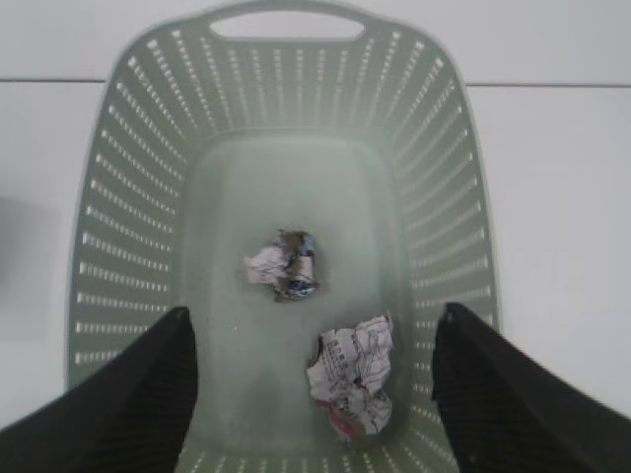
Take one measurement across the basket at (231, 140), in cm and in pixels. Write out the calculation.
Actual size ≈ 16.0 cm
Opposite edges: (76, 236), (489, 236)
Size in pixels = 489 - 76 = 413 px
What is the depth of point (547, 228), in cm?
28.1
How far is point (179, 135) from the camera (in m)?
0.264
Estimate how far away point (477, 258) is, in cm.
19.5
